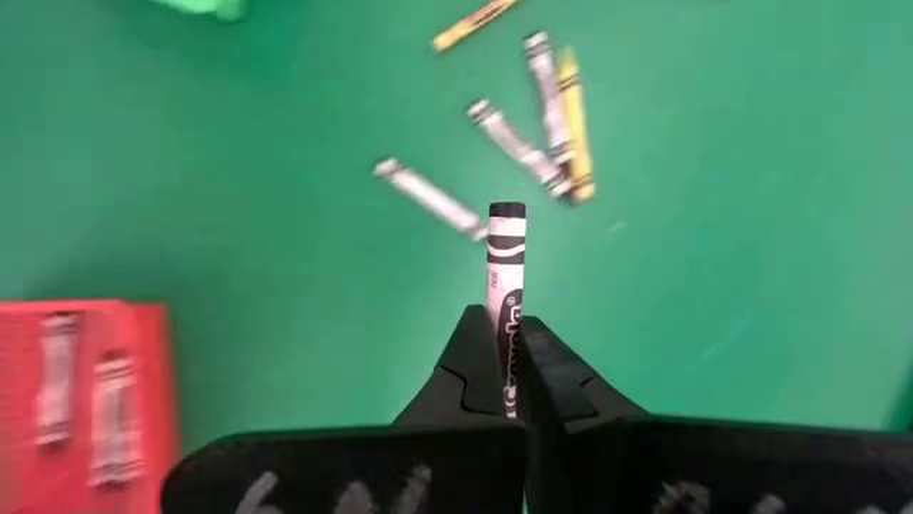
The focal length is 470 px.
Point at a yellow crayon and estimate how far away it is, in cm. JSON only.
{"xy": [568, 72], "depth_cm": 29.2}
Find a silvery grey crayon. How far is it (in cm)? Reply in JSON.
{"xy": [487, 116], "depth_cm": 28.6}
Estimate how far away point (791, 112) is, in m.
0.32
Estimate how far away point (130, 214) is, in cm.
26.2
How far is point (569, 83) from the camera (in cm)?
29.2
